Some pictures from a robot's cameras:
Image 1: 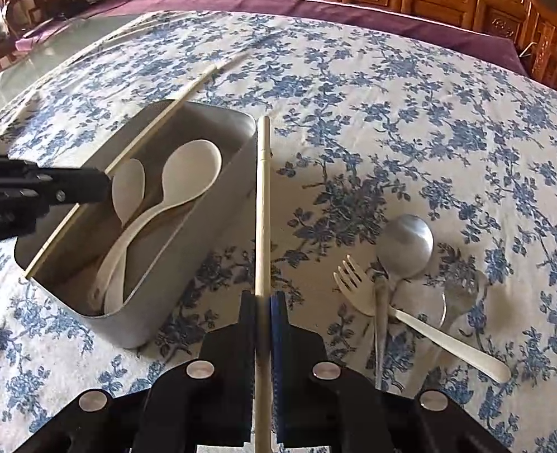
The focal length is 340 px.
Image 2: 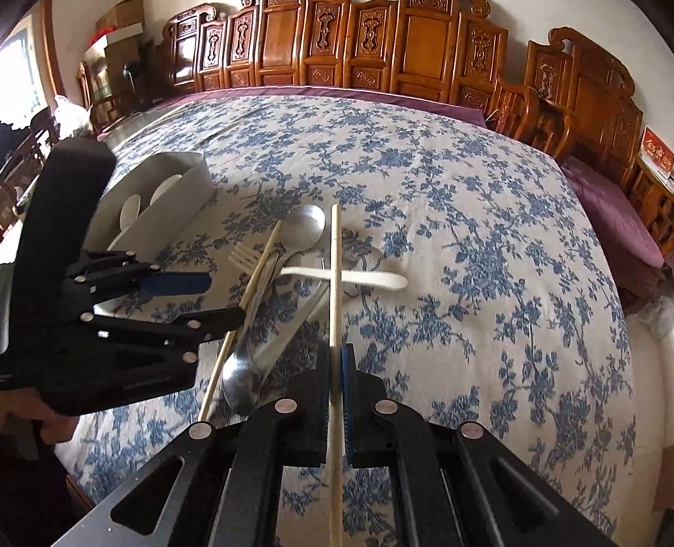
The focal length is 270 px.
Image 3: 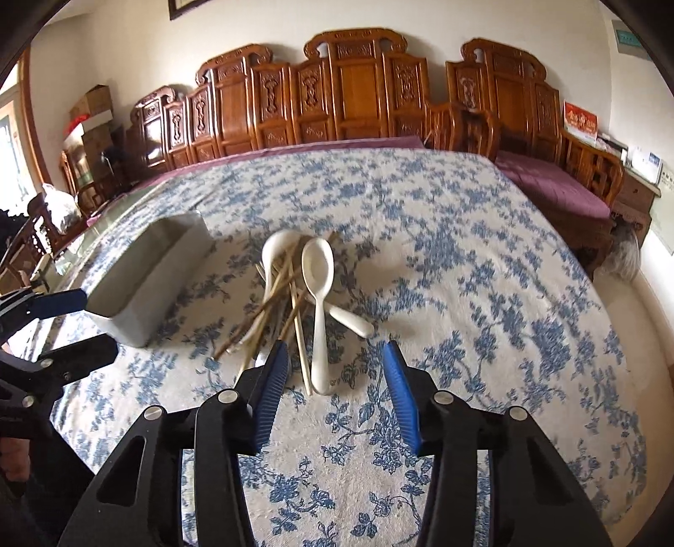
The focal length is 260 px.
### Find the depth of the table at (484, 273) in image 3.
It's roughly 26.3 cm from the lens.

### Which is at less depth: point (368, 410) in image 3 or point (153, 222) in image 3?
It looks like point (368, 410) in image 3 is nearer.

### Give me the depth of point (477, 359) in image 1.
It's roughly 18.9 cm from the lens.

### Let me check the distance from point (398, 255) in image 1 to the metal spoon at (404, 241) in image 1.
Just about 1.3 cm.

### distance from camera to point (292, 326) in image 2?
Close to 20.1 cm.

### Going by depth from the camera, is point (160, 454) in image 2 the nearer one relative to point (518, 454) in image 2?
yep

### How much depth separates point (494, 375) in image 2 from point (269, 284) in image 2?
by 5.2 cm

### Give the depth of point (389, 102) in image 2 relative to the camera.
Close to 88.6 cm.

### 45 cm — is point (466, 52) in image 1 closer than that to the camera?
nope

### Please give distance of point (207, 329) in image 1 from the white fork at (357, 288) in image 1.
~10.9 cm

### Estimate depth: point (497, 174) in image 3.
Close to 48.1 cm.

